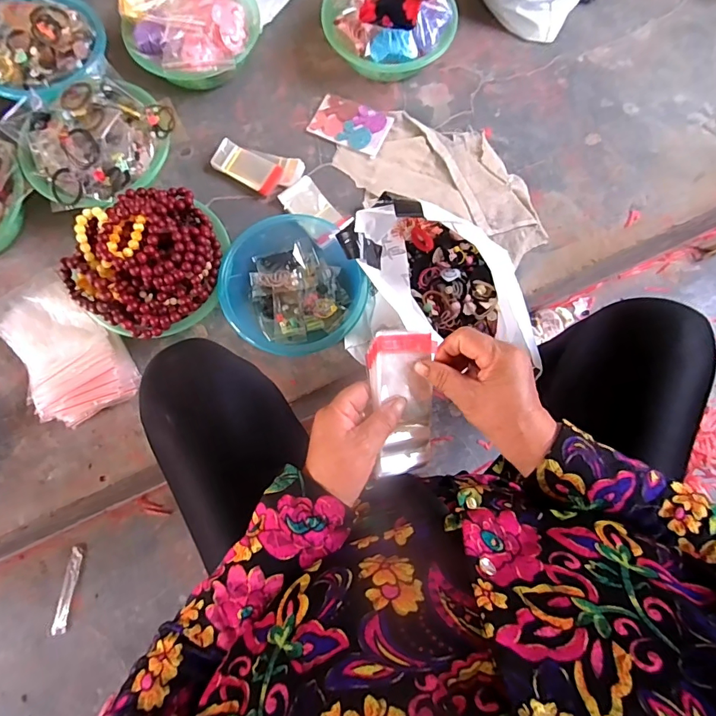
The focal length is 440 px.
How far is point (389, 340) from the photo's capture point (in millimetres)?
372

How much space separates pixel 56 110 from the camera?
2.382 ft

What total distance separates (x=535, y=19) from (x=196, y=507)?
1.059 meters

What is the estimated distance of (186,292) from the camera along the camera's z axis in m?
0.664

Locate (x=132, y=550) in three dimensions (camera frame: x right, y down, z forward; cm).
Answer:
(-43.7, 37.2, 81.9)

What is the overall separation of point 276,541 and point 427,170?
0.722m

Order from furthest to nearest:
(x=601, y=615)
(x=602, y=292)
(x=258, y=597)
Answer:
(x=602, y=292)
(x=258, y=597)
(x=601, y=615)

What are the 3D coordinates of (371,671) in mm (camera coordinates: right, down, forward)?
(7, 158, 213)

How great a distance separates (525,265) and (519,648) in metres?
0.689

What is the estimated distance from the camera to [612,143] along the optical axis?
2.847 feet

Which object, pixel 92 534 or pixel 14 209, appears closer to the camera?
pixel 14 209

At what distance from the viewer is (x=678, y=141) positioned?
87.5 cm

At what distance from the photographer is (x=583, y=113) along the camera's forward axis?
88.8cm

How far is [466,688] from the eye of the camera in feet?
0.658

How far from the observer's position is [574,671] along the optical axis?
0.198 meters

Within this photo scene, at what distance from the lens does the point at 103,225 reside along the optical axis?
612 mm

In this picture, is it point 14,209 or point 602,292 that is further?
point 602,292

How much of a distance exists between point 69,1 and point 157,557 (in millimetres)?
1017

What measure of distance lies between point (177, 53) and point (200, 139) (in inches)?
5.32

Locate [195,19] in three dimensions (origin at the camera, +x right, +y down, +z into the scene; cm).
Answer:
(-27.6, -56.9, 77.3)

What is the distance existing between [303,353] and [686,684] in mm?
582

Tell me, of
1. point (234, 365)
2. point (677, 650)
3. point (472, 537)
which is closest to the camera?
point (677, 650)

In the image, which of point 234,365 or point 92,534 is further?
point 92,534
